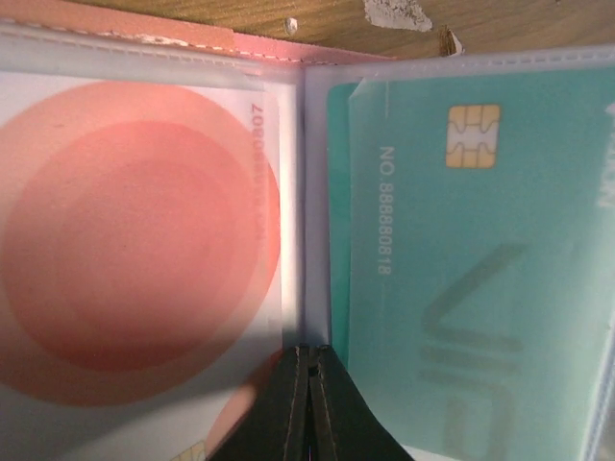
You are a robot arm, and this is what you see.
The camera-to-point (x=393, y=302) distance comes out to 8.4 cm.
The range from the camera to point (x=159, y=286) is 7.0 cm.
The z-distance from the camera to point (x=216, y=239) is 7.5 cm.
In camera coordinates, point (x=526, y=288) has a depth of 7.3 cm.
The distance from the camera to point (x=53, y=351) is 6.2 cm.
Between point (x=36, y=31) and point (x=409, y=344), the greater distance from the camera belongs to point (x=409, y=344).
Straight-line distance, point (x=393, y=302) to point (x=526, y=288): 2.6 cm.
